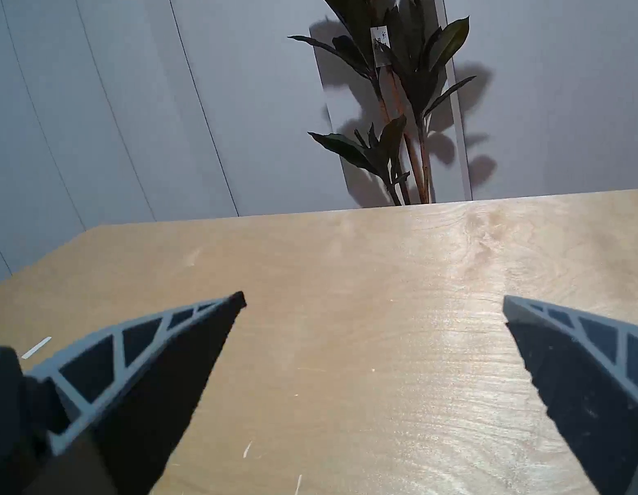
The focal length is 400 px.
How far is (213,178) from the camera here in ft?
7.128

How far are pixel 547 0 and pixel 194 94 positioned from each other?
169.5 centimetres

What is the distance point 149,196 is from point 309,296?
207.2cm

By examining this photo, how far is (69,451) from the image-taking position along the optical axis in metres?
0.064

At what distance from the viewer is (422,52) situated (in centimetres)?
123.5

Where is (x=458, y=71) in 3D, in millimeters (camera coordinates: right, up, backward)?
(545, 693, -1457)

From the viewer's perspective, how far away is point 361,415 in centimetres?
29.0

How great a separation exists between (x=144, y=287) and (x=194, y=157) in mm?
1590

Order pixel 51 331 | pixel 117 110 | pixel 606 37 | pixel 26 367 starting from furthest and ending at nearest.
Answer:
1. pixel 117 110
2. pixel 606 37
3. pixel 51 331
4. pixel 26 367

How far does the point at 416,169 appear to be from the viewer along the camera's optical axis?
1431 mm

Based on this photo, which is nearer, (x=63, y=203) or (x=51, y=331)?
(x=51, y=331)

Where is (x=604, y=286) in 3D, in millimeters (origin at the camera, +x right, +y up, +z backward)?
(247, -41, -313)

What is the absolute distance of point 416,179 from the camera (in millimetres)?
1452

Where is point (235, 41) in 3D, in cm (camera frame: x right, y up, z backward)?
(-41.9, 95.8, -179.7)

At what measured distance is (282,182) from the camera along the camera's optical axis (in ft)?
6.857

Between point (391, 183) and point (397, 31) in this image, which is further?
point (391, 183)

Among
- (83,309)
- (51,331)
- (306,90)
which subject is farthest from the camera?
(306,90)

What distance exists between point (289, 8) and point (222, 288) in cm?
153.4

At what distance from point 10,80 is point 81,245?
132.1 centimetres

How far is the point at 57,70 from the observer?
177.4 centimetres

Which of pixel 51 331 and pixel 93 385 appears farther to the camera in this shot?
pixel 51 331

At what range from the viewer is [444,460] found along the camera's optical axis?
23.9 centimetres

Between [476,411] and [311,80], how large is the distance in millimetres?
1710
